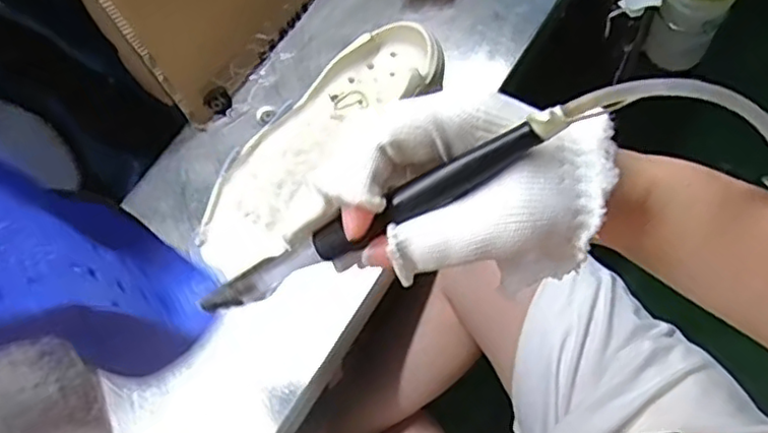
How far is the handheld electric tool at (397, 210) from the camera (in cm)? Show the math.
Opposite edges: (204, 310), (570, 116)
Real size across the view ≈ 17.0 cm
Apparent size = √((570 - 204)² + (310 - 116)²) = 414 px
Focal length ≈ 660 px
Distance from the camera = focal length × real size / apparent size = 660 × 17.0 / 414 = 27.1 cm
